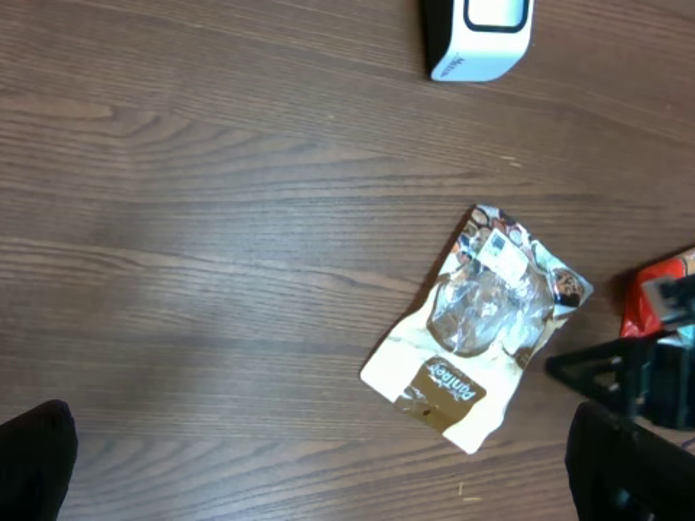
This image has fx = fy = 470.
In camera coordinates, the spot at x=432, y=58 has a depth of 491 mm.
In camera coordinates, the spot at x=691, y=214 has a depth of 630 mm.
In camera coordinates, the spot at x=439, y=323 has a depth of 493 mm.
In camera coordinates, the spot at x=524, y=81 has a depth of 552 mm.
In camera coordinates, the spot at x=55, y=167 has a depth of 378 mm.
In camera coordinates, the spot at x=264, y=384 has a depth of 427 mm.
